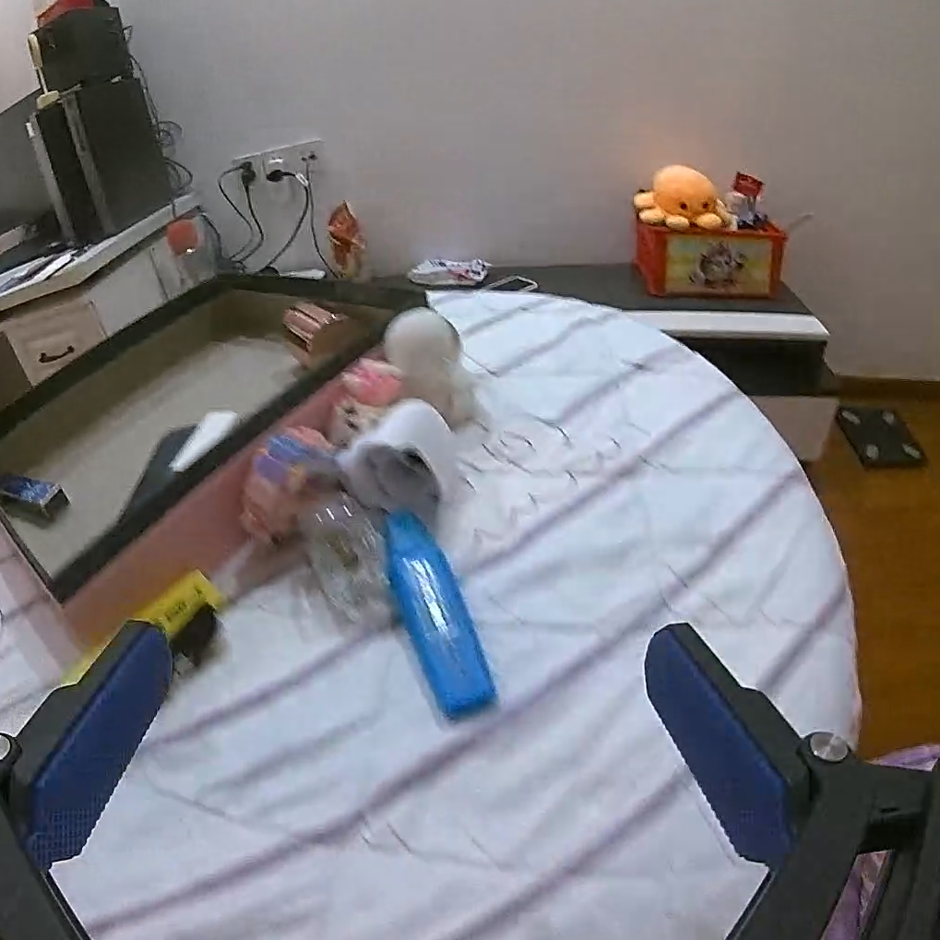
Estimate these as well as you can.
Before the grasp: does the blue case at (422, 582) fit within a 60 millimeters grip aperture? Yes
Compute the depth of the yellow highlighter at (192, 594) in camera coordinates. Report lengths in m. 0.247 meters
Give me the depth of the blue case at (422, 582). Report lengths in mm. 229 millimeters
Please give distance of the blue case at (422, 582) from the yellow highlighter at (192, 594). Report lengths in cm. 10.8 centimeters
